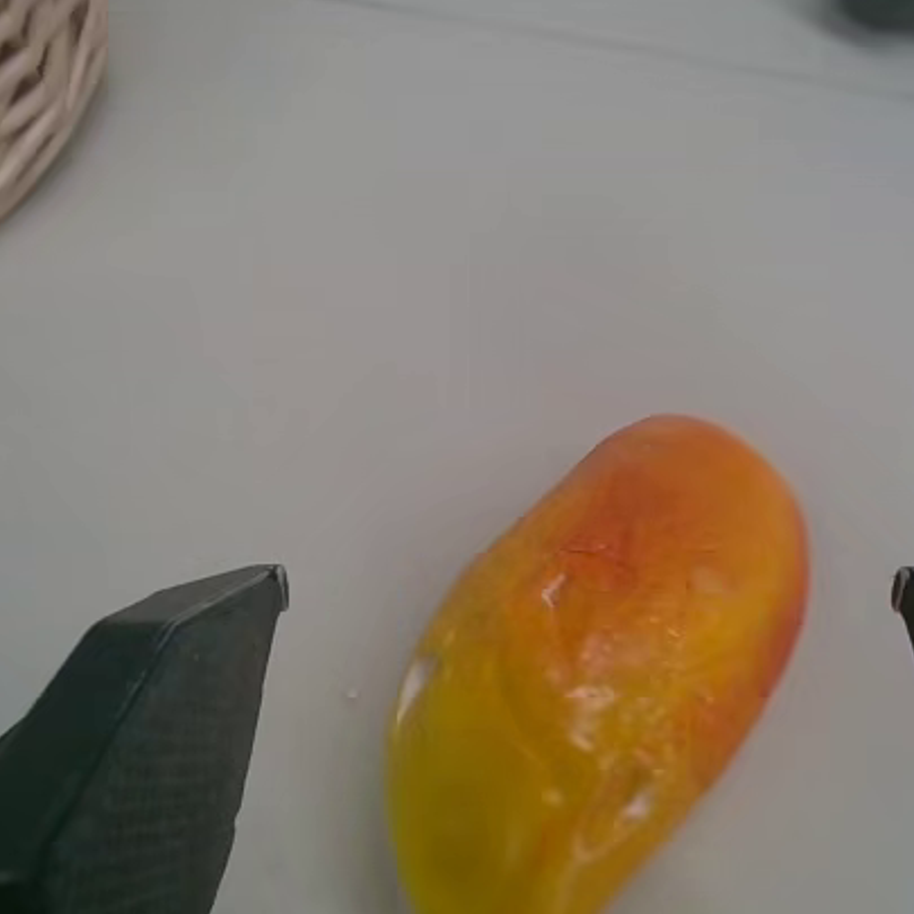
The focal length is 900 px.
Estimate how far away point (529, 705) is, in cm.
13.8
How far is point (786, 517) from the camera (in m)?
0.171
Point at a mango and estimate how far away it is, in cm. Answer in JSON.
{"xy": [599, 664], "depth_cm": 14.1}
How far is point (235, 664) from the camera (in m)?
0.087
